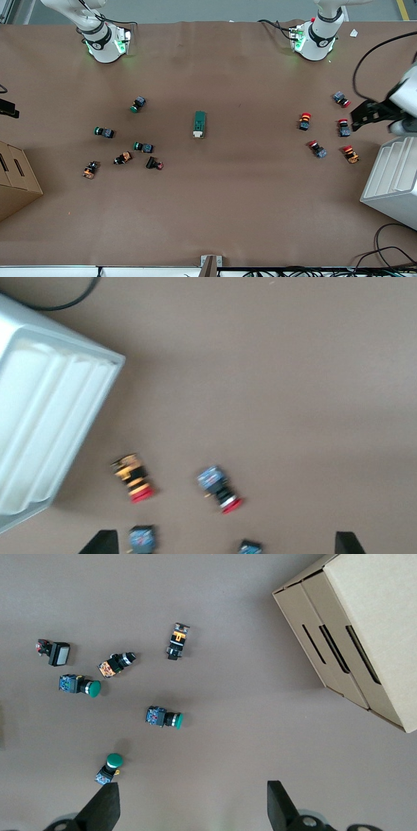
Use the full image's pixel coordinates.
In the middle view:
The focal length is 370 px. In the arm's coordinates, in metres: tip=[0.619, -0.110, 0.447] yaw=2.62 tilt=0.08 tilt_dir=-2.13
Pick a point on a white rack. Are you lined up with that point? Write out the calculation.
White rack: at (9, 429)
Where the gripper would land: (243, 449)
Gap right in the picture ≈ -0.251 m
Gap up in the picture ≈ 0.047 m
Picture right, in the arm's axes = (cos(yaw), sin(yaw)) = (cos(2.62), sin(2.62)) = (-0.867, 0.498)
Picture up, in the arm's axes = (-sin(yaw), cos(yaw)) = (-0.498, -0.867)
Move = gap right × picture right + gap up × picture up = -0.251 × (-0.867, 0.498) + 0.047 × (-0.498, -0.867) = (0.194, -0.166) m
Target = tip + move = (0.619, -0.110) + (0.194, -0.166) = (0.813, -0.276) m
Distance to move = √(0.194² + (-0.166)²) = 0.255 m
Lined up (within 0.02 m)? 0.255 ≥ 0.02, so no
